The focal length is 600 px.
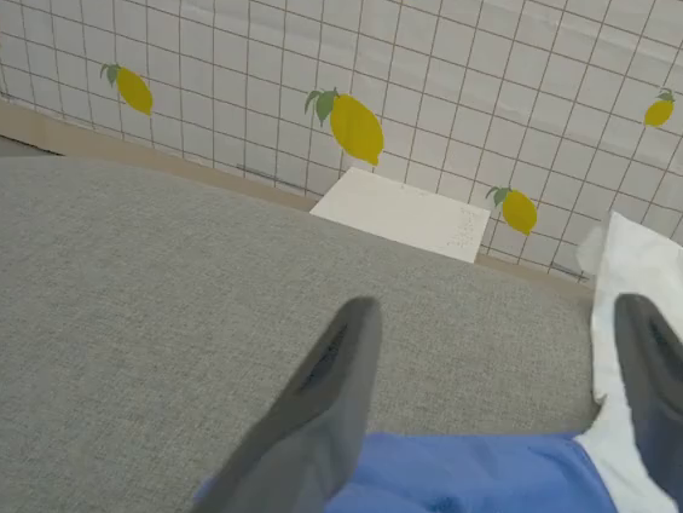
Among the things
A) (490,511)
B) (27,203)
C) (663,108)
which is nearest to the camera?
(490,511)

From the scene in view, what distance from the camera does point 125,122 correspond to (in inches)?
37.47

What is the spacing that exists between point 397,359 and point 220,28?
675 mm

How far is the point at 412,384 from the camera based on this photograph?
9.99 inches

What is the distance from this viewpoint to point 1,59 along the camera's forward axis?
3.176ft

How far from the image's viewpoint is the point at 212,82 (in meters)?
0.866

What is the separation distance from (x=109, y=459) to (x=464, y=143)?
65.2cm

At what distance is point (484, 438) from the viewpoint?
0.215 meters

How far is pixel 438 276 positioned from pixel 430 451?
5.32 inches

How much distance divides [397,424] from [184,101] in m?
0.759

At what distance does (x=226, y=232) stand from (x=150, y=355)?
98 millimetres

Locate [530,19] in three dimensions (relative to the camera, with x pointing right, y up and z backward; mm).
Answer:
(217, 278, -674)

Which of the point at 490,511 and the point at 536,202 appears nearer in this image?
the point at 490,511

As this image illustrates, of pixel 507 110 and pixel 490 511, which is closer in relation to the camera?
pixel 490 511

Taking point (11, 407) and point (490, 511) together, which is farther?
point (11, 407)

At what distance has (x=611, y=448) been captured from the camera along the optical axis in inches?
8.77

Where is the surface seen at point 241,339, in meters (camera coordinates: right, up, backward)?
(-0.041, -0.035, -0.264)

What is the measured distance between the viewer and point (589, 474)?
205 mm

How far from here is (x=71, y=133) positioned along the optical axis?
3.257ft

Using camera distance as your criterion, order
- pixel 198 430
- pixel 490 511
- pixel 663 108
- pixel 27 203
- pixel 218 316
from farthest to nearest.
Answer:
pixel 663 108 → pixel 27 203 → pixel 218 316 → pixel 198 430 → pixel 490 511

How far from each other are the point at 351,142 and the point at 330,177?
0.066 m

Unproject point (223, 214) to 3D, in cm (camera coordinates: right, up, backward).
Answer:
(-6.4, 2.3, -35.4)

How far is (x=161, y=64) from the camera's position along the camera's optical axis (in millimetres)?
880
